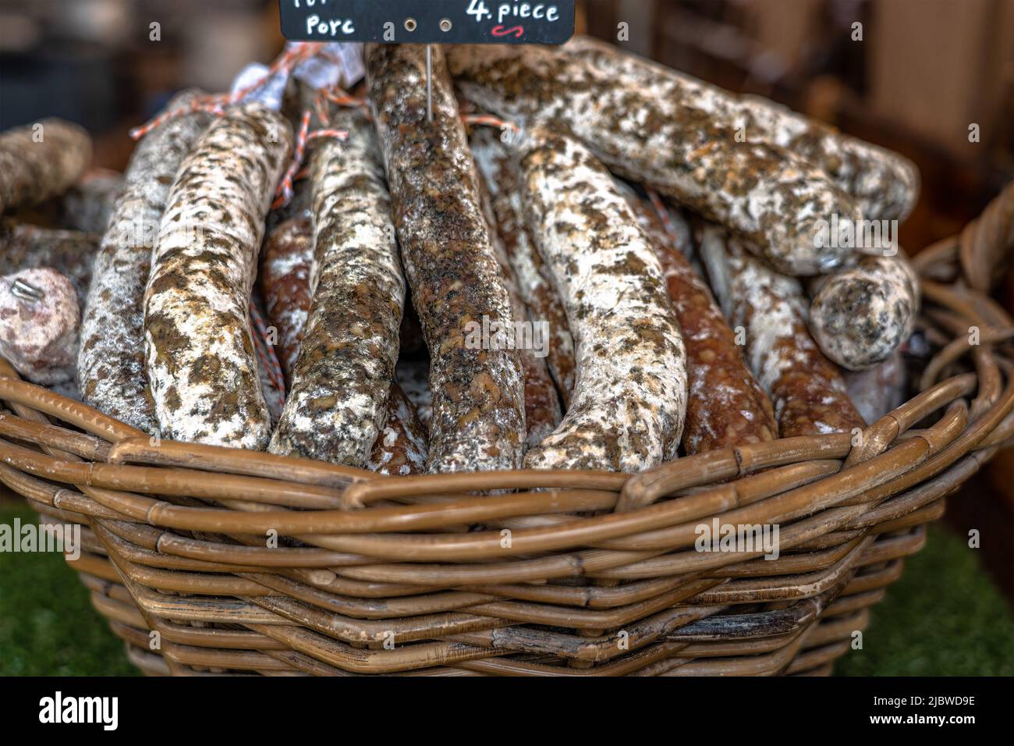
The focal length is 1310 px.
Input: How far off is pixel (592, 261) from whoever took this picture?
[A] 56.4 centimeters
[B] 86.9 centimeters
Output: A
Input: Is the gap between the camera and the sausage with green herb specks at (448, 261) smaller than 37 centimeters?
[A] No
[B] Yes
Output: A
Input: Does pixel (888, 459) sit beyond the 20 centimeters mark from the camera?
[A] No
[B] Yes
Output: B
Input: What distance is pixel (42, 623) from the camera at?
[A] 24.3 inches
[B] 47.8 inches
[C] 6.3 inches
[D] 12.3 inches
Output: A
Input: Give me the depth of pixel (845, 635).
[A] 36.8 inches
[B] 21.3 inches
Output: B
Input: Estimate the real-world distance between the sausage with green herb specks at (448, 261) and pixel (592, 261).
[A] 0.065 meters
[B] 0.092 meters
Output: A
